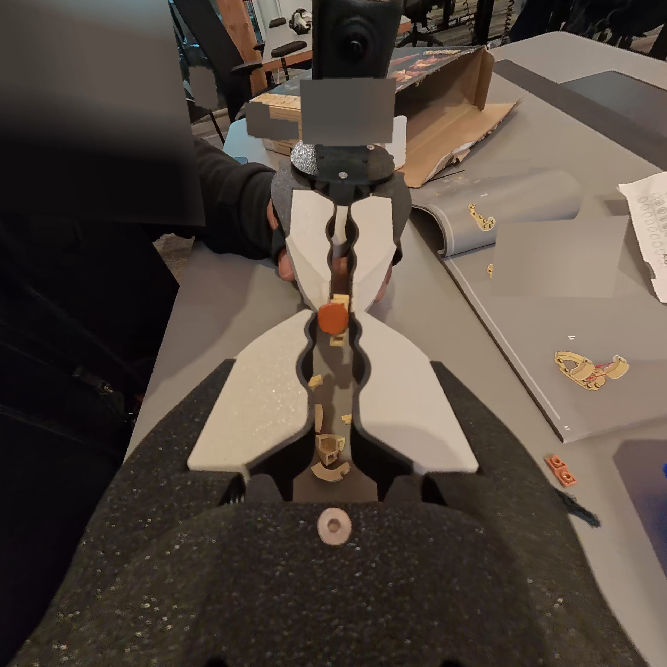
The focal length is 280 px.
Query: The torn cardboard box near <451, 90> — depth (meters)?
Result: 0.486
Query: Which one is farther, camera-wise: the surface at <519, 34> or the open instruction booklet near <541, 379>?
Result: surface at <519, 34>
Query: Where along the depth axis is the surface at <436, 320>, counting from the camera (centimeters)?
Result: 25.0
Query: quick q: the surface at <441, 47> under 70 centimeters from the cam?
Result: yep
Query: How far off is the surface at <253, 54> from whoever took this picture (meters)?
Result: 2.130
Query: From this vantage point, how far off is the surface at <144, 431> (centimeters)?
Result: 24.1
